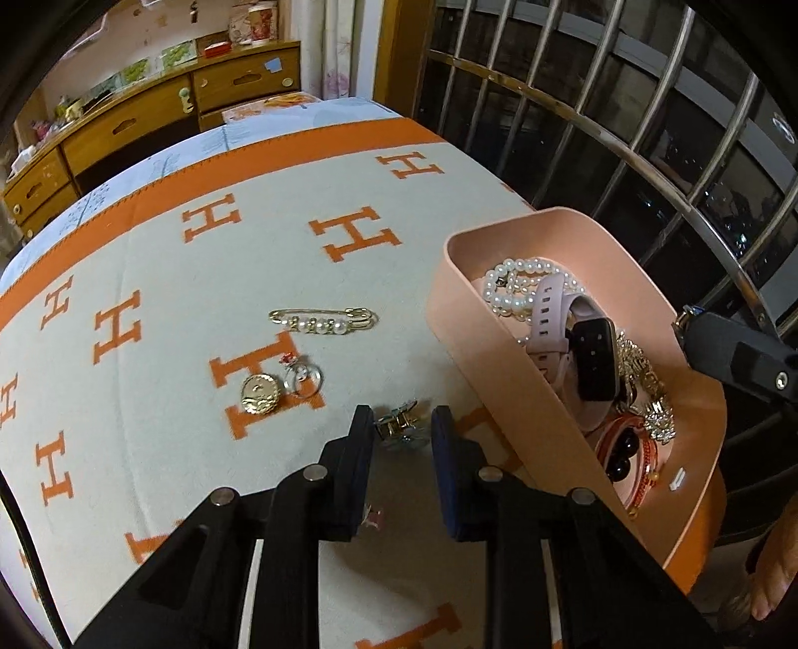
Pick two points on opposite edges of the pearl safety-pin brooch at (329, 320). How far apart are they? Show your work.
Real size: about 5.4 cm
Edges: (274, 322), (378, 320)
Size in the image = sqrt((378 - 274)^2 + (322 - 320)^2) = 104 px
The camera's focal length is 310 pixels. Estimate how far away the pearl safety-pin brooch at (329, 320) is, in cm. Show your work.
Depth = focal length * real size / size in the image = 310 * 5.4 / 104 = 16.1 cm
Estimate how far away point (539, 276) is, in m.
0.187
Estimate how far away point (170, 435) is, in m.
0.112
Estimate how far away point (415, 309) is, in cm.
16.4
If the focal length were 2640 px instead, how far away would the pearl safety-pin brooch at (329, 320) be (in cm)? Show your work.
Depth = focal length * real size / size in the image = 2640 * 5.4 / 104 = 137.1 cm
